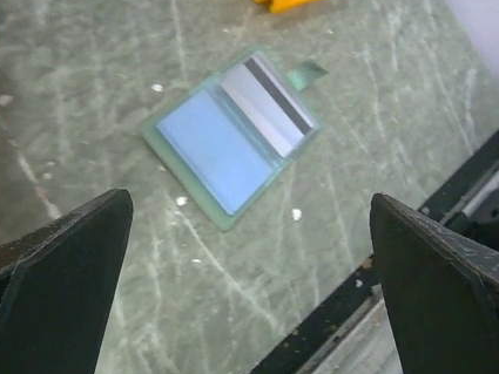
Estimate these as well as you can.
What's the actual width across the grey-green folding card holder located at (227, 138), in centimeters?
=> 10.1 centimeters
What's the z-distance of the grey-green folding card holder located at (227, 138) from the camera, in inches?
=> 15.0 inches
